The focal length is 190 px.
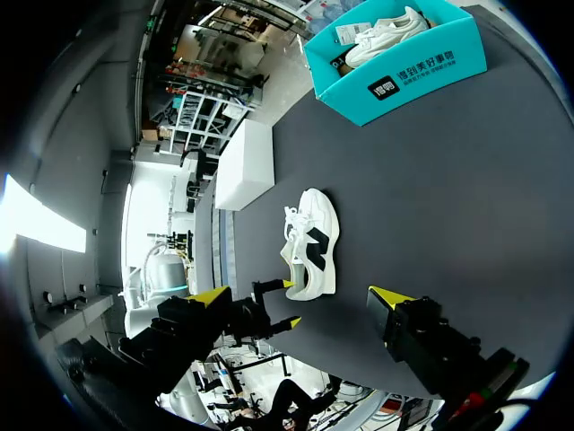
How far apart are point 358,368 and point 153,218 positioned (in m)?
4.877

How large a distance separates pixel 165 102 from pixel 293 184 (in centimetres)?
340.6

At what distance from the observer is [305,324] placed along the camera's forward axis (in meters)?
0.545

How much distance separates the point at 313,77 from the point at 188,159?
367.0cm

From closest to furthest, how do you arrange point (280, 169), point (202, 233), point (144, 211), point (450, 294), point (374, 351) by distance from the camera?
point (450, 294)
point (374, 351)
point (280, 169)
point (202, 233)
point (144, 211)

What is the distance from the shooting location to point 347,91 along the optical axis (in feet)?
1.010

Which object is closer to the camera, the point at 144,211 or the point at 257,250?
the point at 257,250

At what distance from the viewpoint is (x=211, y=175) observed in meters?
3.676

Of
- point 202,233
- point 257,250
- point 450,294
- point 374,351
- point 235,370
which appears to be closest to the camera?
point 450,294

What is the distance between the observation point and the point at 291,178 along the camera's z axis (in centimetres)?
64.5

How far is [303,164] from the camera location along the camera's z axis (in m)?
0.600

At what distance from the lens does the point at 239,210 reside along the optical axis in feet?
3.238

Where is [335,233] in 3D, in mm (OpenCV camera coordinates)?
(88, 30, 462)

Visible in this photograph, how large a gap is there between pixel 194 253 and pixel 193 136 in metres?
3.021

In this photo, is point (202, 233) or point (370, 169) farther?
point (202, 233)

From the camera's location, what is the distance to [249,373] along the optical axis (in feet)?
9.036

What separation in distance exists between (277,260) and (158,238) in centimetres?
143.1

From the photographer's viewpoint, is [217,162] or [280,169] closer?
[280,169]

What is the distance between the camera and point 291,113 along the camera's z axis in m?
0.678

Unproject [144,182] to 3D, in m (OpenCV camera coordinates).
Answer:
(-3.941, -0.969, 3.498)

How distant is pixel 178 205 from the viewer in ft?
12.281

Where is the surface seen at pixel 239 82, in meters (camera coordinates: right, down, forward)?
(-1.196, -2.742, 2.845)

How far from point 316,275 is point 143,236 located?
4725 millimetres
